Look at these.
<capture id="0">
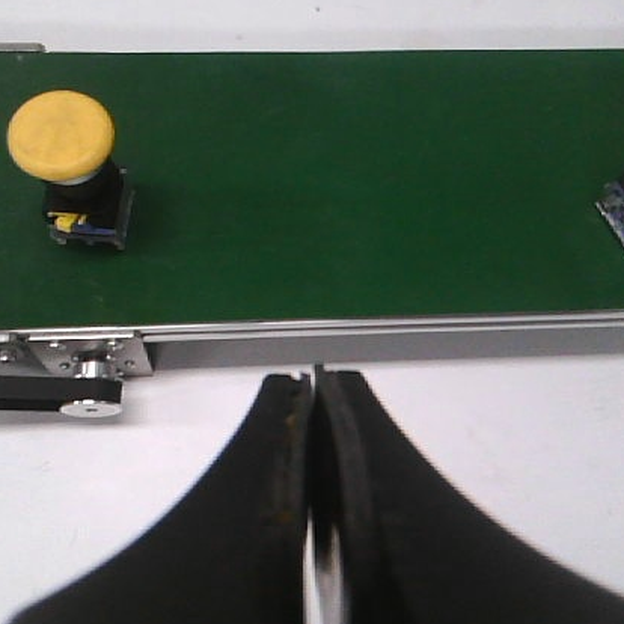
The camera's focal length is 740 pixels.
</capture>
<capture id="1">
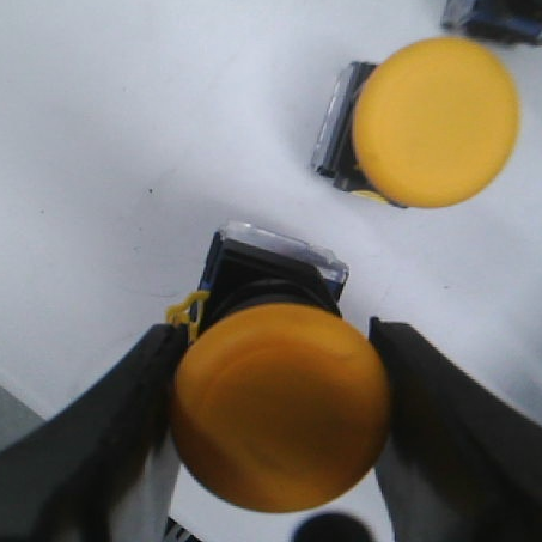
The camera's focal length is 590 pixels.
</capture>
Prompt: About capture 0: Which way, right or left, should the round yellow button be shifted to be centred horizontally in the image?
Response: right

